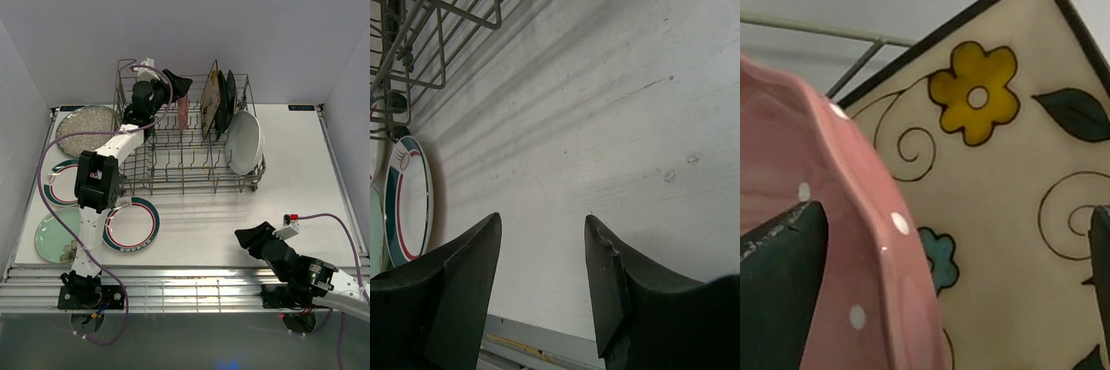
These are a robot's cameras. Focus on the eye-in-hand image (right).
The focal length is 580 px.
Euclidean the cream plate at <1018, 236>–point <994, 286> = 1.1 in
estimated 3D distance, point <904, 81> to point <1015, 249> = 4.0 in
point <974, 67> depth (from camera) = 10.7 in
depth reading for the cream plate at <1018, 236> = 10.4 in
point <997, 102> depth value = 10.5 in
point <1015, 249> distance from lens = 10.4 in
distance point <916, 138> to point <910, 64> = 1.5 in
